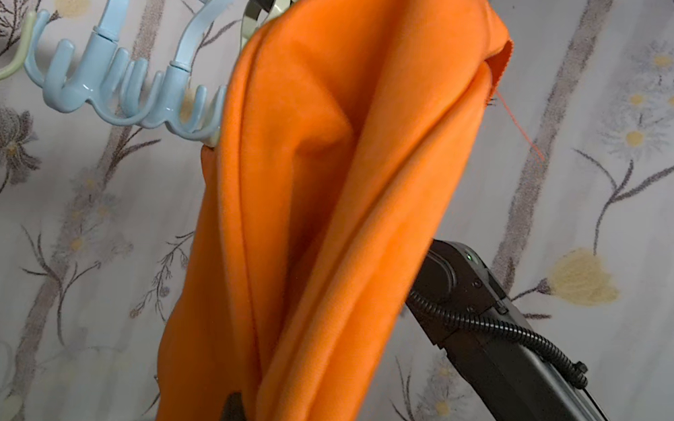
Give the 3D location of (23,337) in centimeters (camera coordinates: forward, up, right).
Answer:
(63.6, -17.9, -47.2)

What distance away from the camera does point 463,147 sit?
8.6cm

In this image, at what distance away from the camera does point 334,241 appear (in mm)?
80

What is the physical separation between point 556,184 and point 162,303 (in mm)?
673

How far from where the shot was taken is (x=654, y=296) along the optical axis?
0.622m

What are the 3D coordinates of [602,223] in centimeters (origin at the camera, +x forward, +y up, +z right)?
(65.4, -1.1, 33.8)

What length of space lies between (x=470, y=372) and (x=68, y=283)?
0.605 m

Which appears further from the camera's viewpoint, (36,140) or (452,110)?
(36,140)

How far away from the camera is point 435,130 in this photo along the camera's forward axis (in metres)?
0.084

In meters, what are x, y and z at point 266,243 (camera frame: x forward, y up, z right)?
(0.090, -0.006, -0.014)

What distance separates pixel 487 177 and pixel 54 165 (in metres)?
0.646

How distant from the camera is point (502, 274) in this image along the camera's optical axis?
71.2 centimetres

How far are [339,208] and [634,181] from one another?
670 millimetres

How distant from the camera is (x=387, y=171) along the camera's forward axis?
8.2 cm

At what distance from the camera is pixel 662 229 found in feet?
2.044

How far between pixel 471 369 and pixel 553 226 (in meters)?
0.413

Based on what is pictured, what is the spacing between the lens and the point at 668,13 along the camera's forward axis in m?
0.631

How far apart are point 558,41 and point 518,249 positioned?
291mm

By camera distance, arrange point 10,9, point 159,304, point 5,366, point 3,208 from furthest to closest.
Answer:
point 159,304 > point 5,366 > point 3,208 > point 10,9

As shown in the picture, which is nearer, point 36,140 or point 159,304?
point 36,140

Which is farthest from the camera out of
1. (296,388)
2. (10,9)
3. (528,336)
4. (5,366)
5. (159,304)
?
(159,304)

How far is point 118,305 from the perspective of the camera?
0.751 m

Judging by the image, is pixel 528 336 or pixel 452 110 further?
pixel 528 336
